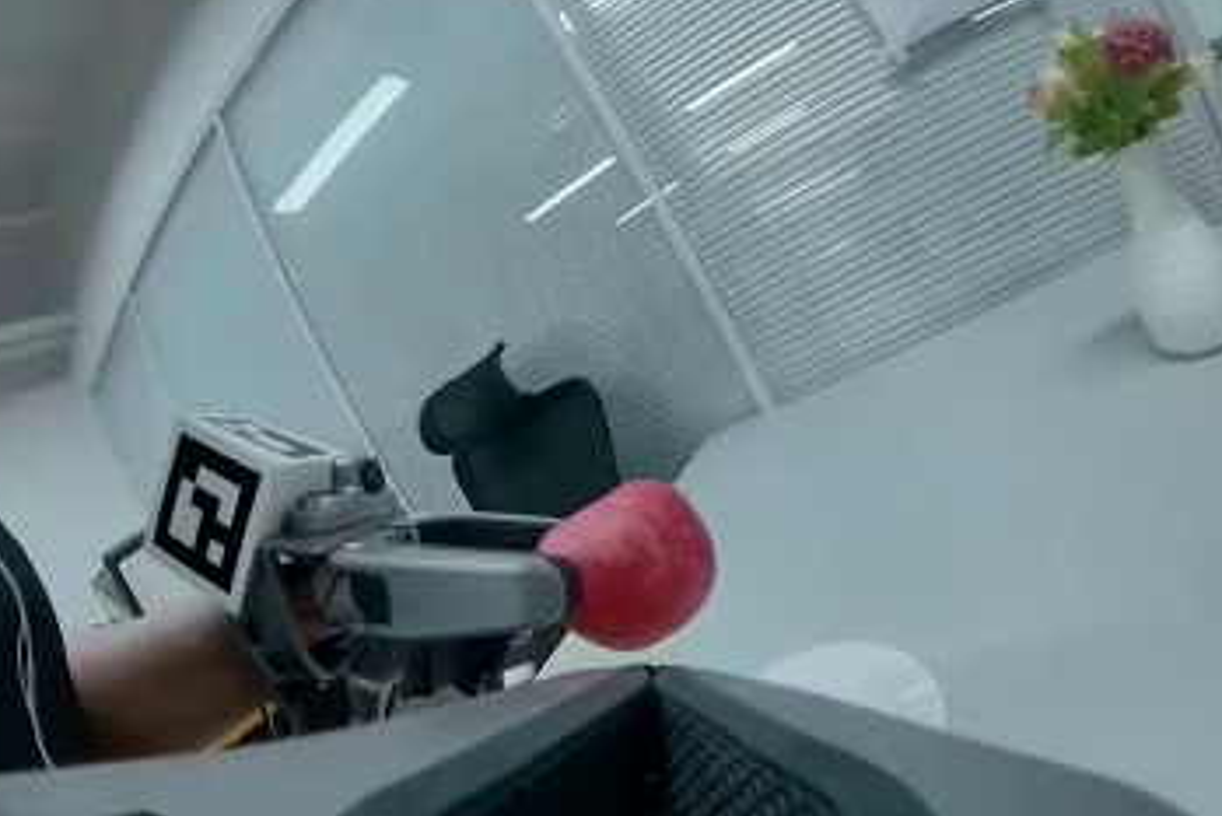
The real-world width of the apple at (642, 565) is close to 61 millimeters.
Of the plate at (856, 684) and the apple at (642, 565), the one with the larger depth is the plate.
